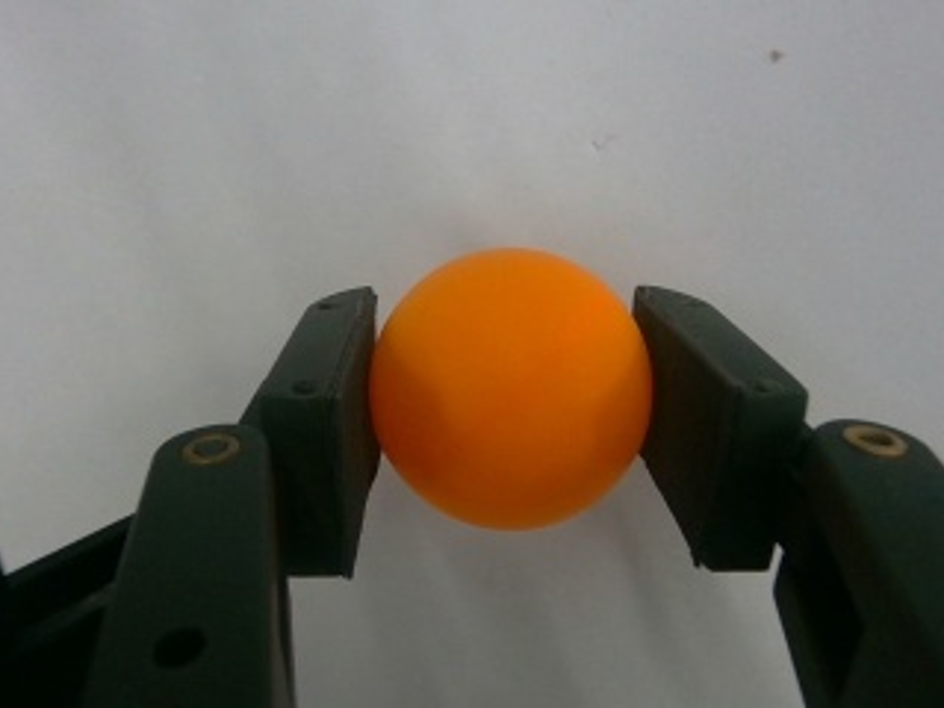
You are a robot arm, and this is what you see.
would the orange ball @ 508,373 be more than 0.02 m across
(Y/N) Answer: Y.
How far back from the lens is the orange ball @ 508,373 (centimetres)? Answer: 8.7
